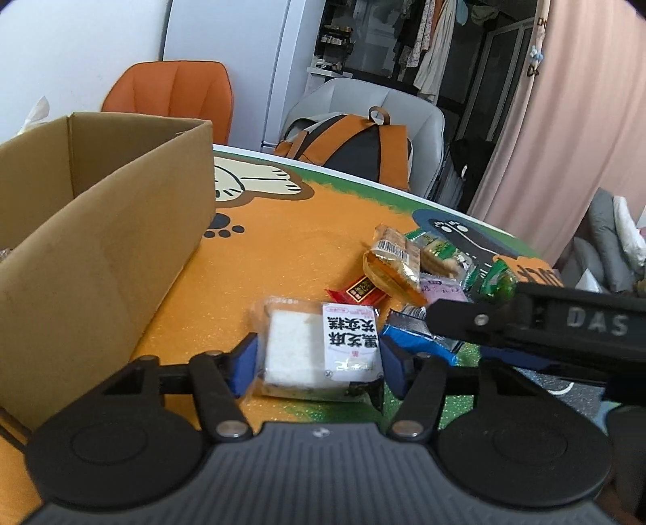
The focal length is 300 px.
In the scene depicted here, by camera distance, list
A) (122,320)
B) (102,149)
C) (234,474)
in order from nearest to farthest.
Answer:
1. (234,474)
2. (122,320)
3. (102,149)

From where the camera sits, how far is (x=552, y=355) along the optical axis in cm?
7.2

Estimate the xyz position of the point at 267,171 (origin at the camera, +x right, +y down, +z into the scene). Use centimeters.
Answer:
(-7.2, -13.4, 39.0)

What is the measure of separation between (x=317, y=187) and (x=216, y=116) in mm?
684

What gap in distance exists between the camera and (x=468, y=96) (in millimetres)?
2431

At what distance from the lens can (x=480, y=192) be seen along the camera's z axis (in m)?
1.39

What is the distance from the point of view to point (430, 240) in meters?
0.28

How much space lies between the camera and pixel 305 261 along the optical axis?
24.5cm

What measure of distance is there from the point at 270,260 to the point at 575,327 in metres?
0.21

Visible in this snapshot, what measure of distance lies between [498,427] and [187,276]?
202mm

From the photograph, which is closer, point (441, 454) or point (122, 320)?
point (441, 454)

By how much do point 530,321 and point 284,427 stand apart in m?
0.08

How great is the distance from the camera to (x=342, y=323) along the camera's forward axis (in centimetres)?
15.8

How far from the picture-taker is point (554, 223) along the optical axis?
1368 mm

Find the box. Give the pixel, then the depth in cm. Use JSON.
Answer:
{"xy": [101, 250], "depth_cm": 9.1}

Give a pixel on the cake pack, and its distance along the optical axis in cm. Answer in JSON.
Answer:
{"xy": [319, 347], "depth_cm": 14.9}

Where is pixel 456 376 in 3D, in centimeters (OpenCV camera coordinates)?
(4.5, 3.5, 8.8)

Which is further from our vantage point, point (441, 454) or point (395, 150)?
point (395, 150)

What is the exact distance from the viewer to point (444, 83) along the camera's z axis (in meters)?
2.43
